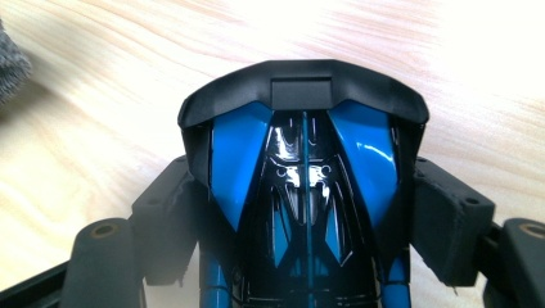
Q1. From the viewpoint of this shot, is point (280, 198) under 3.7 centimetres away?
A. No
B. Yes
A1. A. No

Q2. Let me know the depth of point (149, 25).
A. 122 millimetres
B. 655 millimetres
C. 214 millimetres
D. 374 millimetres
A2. C. 214 millimetres

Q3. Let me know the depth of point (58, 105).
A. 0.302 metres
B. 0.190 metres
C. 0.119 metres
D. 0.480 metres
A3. B. 0.190 metres

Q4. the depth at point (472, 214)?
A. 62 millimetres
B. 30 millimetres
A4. A. 62 millimetres

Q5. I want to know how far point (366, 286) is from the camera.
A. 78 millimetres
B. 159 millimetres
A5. A. 78 millimetres

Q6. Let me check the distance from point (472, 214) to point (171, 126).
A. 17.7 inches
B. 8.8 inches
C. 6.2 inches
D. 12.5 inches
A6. C. 6.2 inches

